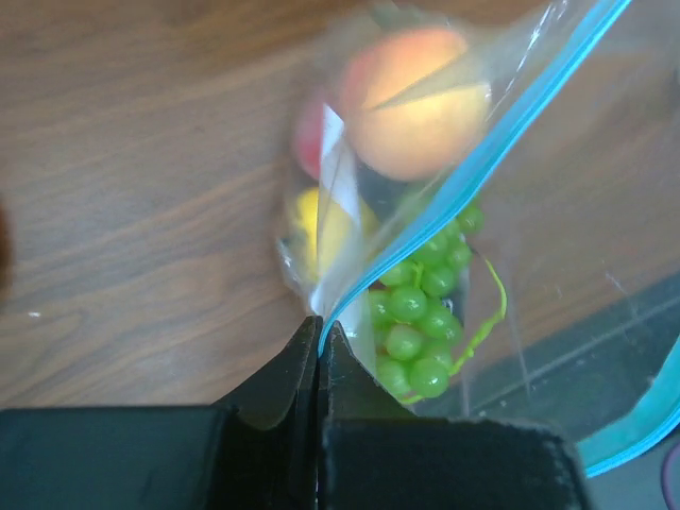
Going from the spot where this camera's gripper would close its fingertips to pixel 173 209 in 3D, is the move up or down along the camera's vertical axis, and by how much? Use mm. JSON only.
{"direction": "up", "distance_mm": 62}

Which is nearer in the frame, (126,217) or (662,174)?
(126,217)

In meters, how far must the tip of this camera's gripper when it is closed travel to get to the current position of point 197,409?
0.114

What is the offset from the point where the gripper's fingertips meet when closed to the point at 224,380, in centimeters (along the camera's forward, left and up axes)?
(18.4, 9.0, -7.4)

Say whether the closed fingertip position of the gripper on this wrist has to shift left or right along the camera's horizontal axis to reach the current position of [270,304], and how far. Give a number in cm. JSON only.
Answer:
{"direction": "left", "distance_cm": 5.4}

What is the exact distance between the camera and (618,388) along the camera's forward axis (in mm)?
420

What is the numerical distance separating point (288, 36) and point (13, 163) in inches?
8.70

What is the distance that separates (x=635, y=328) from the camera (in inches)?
16.60

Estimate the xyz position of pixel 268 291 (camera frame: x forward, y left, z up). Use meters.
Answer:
(0.335, 0.063, -0.027)

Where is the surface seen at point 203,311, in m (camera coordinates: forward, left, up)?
(0.325, 0.113, -0.042)

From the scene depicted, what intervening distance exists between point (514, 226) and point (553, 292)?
7.7cm

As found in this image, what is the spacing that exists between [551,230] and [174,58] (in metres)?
0.356

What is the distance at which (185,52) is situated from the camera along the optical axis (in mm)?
309

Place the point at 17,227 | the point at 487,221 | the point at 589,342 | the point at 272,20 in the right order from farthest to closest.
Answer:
the point at 589,342
the point at 487,221
the point at 272,20
the point at 17,227

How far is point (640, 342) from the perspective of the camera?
42.3cm

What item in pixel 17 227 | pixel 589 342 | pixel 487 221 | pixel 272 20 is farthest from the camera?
pixel 589 342

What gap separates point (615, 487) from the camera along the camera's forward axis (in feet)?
1.384

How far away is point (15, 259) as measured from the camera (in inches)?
11.54

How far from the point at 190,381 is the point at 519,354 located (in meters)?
0.295

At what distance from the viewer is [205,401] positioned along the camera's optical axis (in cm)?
33.0

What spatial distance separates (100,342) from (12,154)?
14.7 cm

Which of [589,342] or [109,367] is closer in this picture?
[109,367]

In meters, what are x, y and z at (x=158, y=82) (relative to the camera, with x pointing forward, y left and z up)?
(0.307, 0.141, 0.132)

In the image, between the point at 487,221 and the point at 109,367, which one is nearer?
the point at 109,367

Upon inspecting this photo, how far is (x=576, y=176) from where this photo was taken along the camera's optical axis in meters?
0.393

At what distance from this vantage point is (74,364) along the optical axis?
0.306m

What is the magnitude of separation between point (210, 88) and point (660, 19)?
17.07 inches
